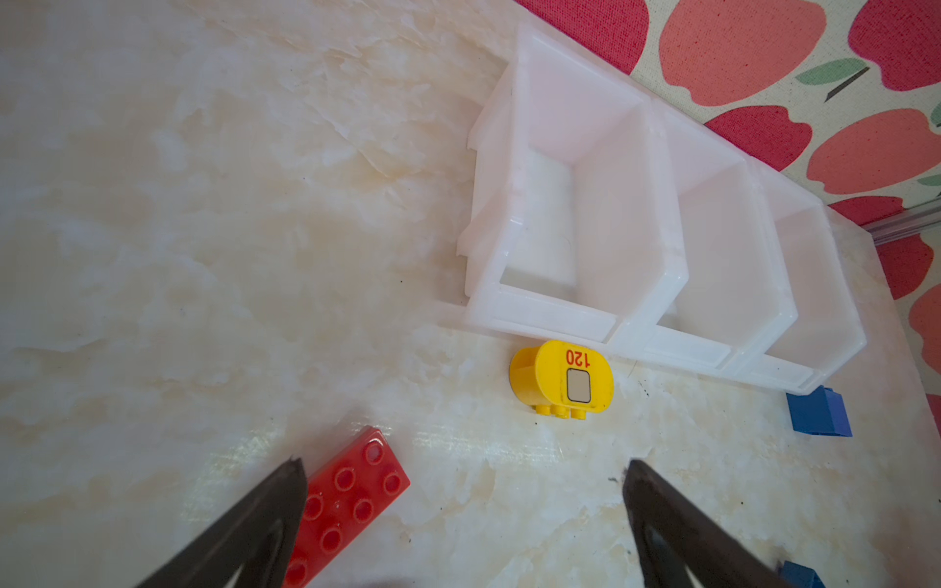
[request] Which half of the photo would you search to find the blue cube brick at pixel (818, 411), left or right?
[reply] right
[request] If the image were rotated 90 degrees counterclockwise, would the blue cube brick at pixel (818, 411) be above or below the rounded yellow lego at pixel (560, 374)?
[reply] above
